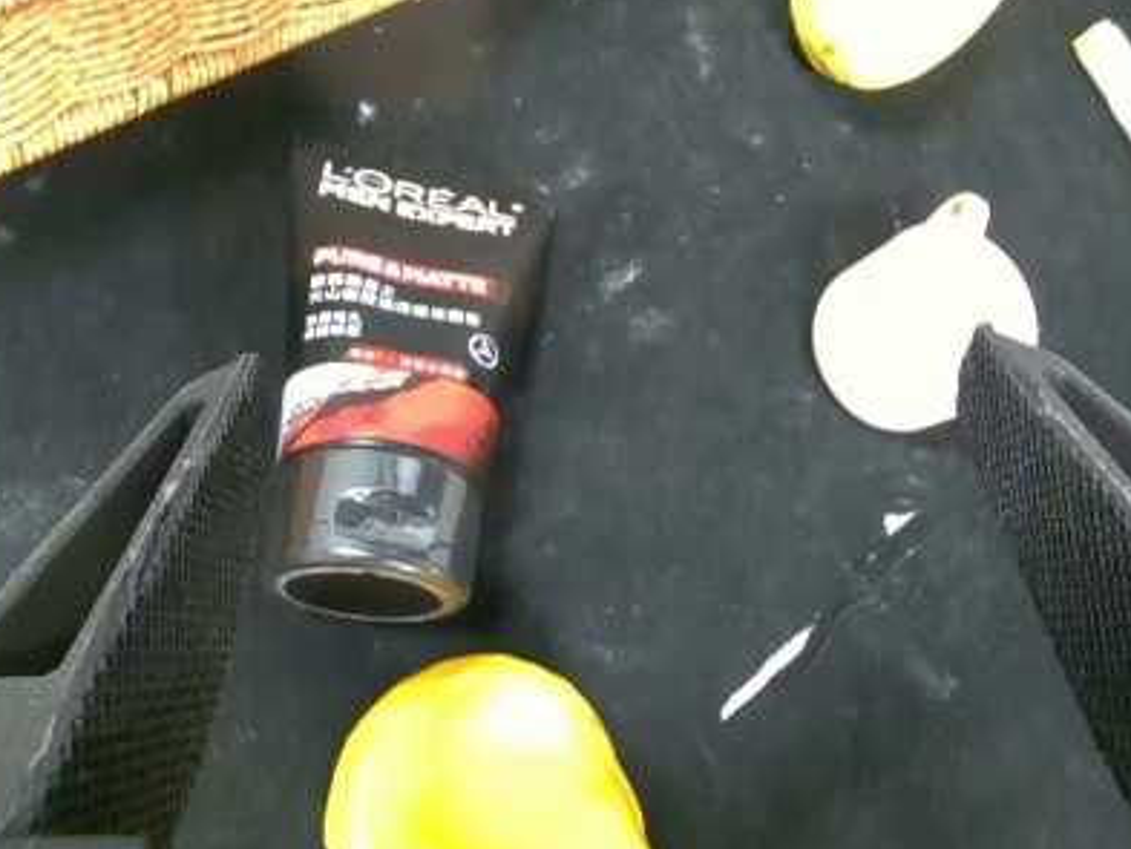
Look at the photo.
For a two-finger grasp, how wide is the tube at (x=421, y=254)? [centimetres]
About 5.0 cm, judging by the image.
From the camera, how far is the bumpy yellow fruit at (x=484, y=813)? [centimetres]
About 17.7 cm from the camera.
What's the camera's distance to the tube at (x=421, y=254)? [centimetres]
24.5 cm from the camera.
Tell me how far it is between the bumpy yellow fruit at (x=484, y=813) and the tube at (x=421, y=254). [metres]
~0.137 m
